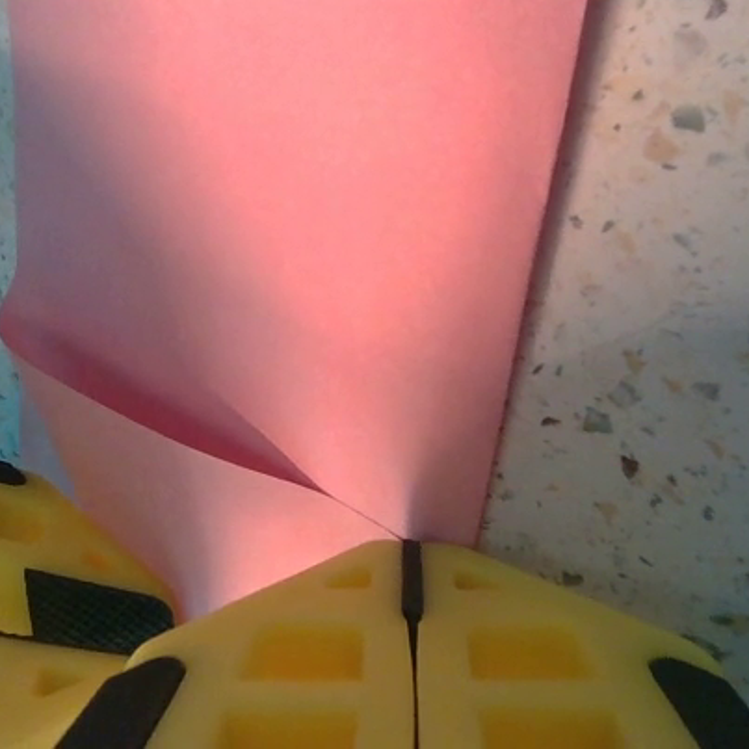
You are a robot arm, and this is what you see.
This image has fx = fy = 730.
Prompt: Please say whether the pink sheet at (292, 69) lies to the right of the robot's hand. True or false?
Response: false

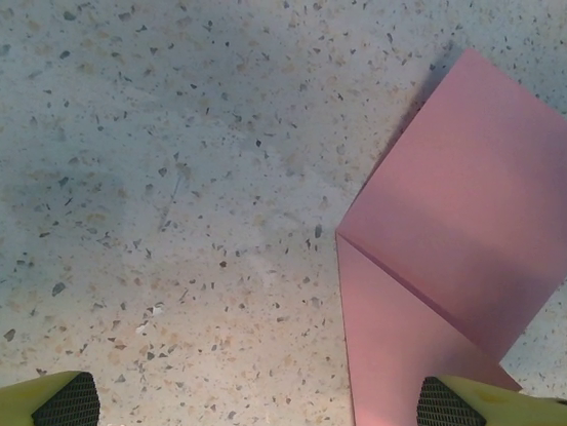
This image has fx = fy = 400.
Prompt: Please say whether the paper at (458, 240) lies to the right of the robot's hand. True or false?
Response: true

